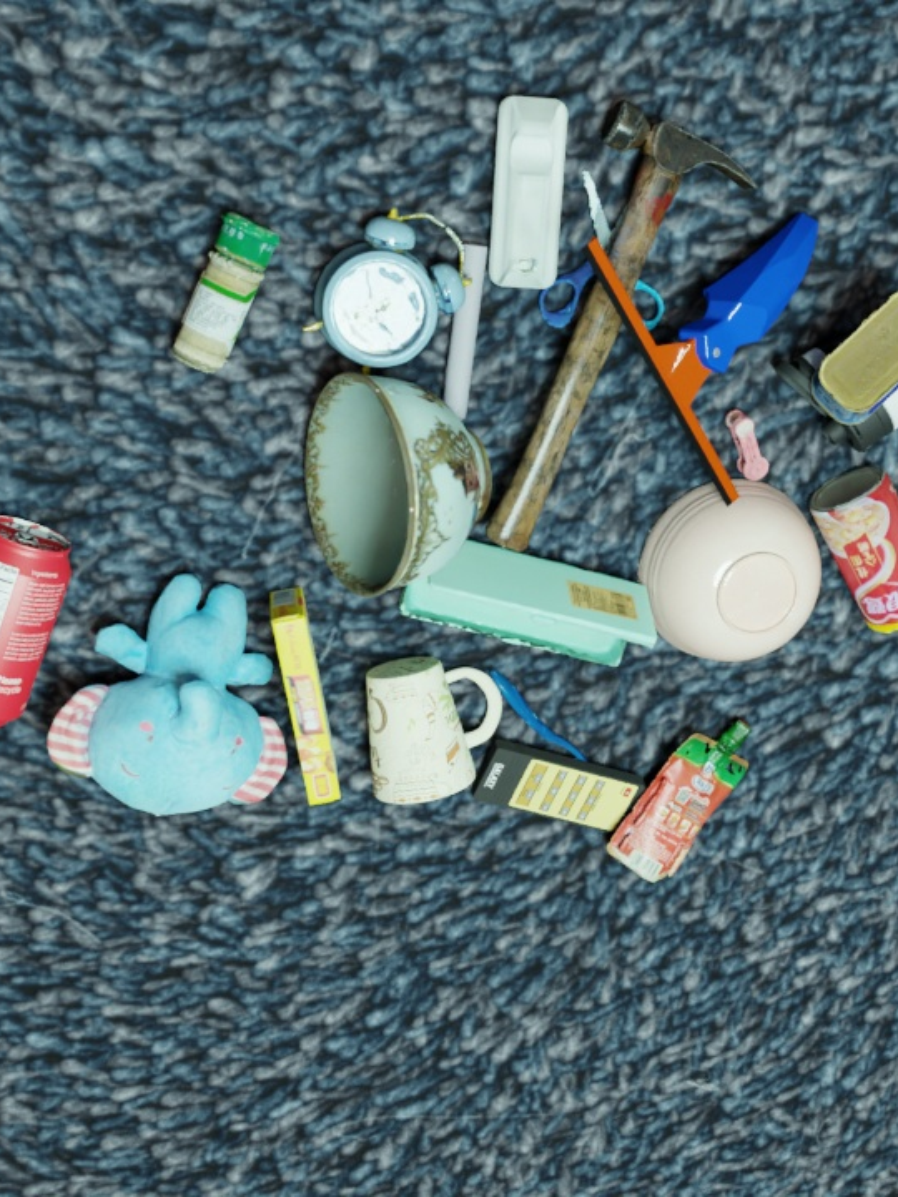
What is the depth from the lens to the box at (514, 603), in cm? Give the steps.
Edge pixels: (414, 580), (658, 640)
Actual size parallel to the image plane ≈ 19.2 cm
Size in the image = √((658 − 414)² + (640 − 580)²) = 251 px
Focal length ≈ 1530 px
Depth = focal length × actual size / size in the image = 1530 × 19.2 / 251 = 117.0 cm
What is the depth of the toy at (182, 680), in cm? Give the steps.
Edge pixels: (177, 574), (175, 814)
Actual size parallel to the image plane ≈ 17.8 cm
Size in the image = √((177 − 175)² + (814 − 574)²) = 240 px
Depth = focal length × actual size / size in the image = 1530 × 17.8 / 240 = 113.5 cm
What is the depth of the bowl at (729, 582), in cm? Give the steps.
Edge pixels: (637, 571), (821, 571)
Actual size parallel to the image plane ≈ 14.5 cm
Size in the image = 821 − 637 = 184 px
Depth = focal length × actual size / size in the image = 1530 × 14.5 / 184 = 120.6 cm
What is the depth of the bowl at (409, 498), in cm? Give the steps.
Edge pixels: (378, 376), (378, 595)
Actual size parallel to the image plane ≈ 15.8 cm
Size in the image = 595 − 376 = 219 px
Depth = focal length × actual size / size in the image = 1530 × 15.8 / 219 = 110.4 cm
